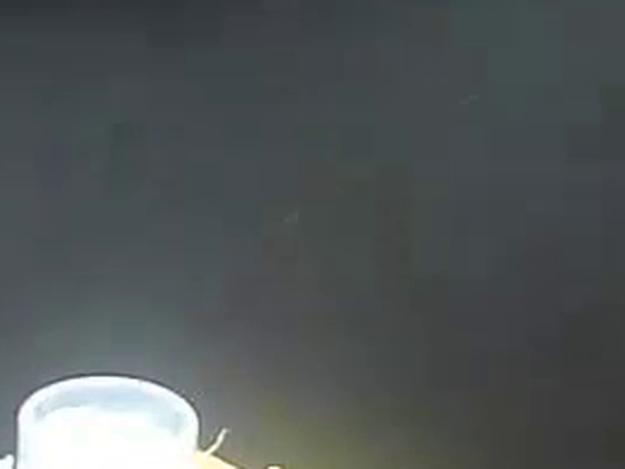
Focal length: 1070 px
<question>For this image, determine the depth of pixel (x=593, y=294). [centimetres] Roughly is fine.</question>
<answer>35 cm</answer>
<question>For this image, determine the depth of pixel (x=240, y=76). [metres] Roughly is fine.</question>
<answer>0.36 m</answer>
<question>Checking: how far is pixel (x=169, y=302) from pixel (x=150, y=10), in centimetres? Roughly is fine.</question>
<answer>10 cm</answer>
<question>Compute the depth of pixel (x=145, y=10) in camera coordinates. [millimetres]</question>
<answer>370 mm</answer>
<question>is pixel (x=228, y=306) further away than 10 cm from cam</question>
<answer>Yes</answer>
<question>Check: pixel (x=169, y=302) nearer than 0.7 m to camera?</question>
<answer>Yes</answer>
